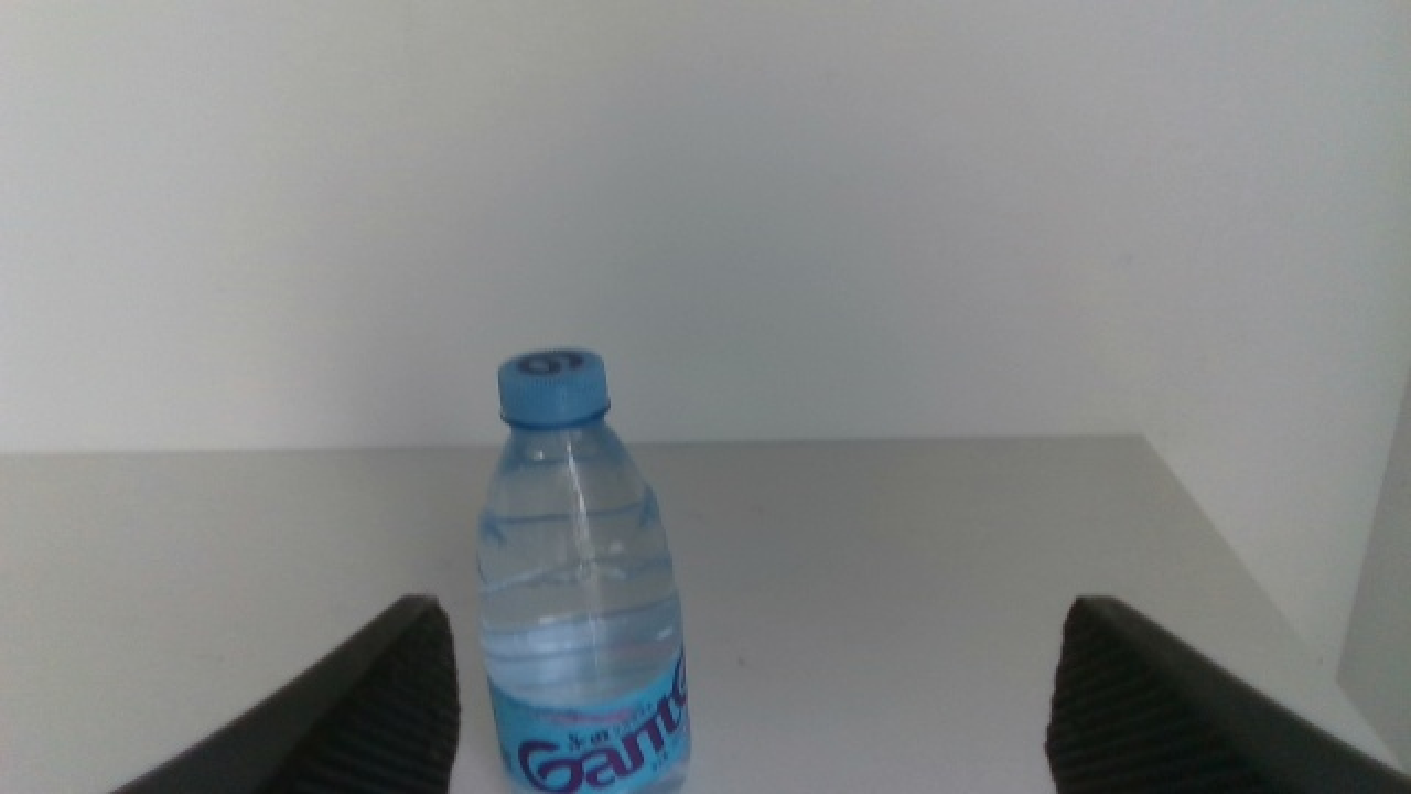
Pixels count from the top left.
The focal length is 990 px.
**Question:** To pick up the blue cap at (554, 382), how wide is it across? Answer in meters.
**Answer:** 0.033 meters

